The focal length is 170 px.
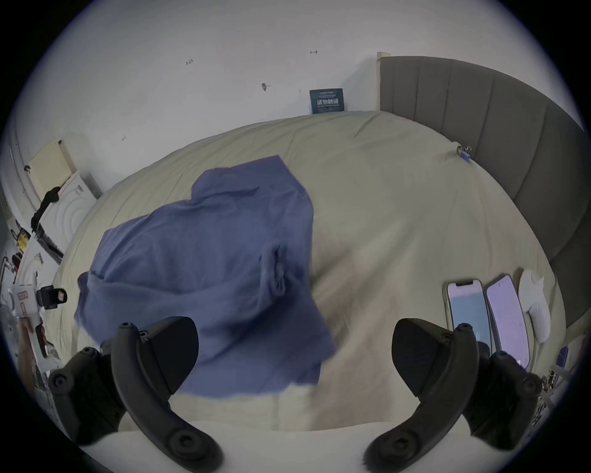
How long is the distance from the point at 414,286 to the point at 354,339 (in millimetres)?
91

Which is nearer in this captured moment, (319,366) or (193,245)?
(319,366)

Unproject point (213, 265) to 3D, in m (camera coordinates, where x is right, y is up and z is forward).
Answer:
(-0.113, -0.040, 0.221)

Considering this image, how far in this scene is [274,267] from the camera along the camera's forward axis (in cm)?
19.5

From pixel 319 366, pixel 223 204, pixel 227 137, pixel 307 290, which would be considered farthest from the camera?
pixel 227 137

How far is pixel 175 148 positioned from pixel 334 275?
1156 millimetres

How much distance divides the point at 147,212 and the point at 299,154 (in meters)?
0.43

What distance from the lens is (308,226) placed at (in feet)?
0.77

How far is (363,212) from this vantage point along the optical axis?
0.780 feet

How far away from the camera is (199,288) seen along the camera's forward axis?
0.20 metres

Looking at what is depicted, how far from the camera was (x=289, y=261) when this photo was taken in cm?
20.4

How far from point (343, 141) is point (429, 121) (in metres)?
0.35

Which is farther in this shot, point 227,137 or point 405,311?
point 227,137

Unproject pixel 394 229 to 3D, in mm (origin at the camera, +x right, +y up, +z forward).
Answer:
(134, 10, 212)

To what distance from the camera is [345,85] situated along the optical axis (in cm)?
66.8

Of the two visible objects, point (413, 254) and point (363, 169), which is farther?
point (363, 169)

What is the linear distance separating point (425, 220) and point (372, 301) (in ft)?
0.48

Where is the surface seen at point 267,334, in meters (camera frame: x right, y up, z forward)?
(-0.028, -0.098, 0.155)

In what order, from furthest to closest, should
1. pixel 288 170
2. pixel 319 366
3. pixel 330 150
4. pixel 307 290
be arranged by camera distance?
pixel 330 150 → pixel 288 170 → pixel 307 290 → pixel 319 366

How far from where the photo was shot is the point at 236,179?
11.12 inches

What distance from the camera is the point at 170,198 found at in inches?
14.60

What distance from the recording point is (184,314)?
0.19m

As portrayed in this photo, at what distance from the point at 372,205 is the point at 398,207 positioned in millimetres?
41
